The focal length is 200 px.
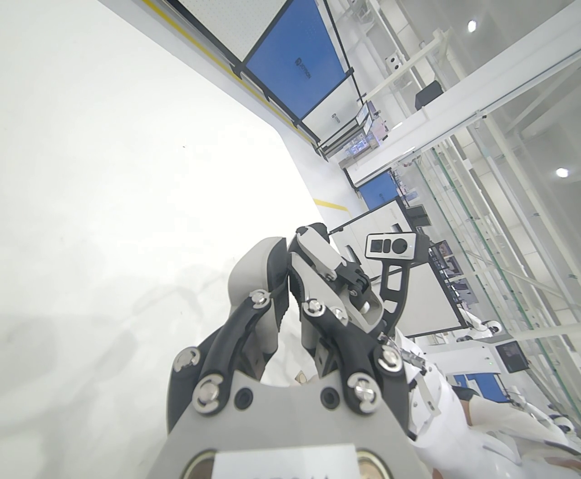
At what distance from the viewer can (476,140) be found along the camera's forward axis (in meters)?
3.15

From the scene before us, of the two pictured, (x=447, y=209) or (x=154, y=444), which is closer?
(x=154, y=444)

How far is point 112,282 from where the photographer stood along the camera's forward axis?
0.16 m

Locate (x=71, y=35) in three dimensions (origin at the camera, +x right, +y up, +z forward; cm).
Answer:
(-22.2, 21.7, 21.1)

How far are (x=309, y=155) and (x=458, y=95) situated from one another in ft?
6.39

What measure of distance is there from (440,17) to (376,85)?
112.6 cm

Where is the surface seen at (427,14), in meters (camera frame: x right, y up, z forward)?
(2.254, 3.672, 3.227)

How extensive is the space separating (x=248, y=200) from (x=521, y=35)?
167.73 inches

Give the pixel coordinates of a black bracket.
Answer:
[391,271]

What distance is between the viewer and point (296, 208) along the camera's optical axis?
19.38 inches

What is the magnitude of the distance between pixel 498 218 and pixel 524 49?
2.42 m

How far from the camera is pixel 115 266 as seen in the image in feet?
0.54

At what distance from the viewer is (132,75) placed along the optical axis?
0.26 metres

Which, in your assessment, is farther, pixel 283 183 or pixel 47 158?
pixel 283 183

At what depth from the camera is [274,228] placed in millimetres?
385

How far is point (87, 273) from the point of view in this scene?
15.0 cm

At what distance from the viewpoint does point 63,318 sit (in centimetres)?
13.2

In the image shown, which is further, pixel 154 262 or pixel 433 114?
pixel 433 114
